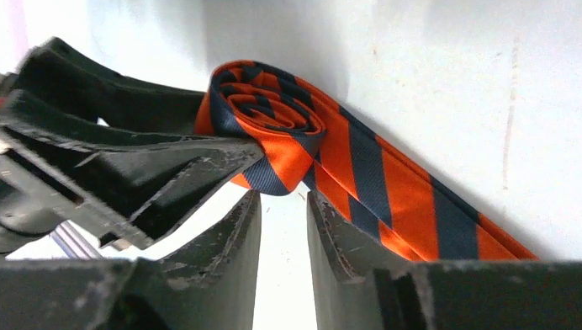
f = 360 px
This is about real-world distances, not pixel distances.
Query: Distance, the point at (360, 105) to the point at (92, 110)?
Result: about 159 millimetres
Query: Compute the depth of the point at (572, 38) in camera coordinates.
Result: about 141 millimetres
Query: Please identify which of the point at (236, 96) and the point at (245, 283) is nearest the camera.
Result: the point at (245, 283)
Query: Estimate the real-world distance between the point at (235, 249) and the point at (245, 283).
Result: about 9 millimetres
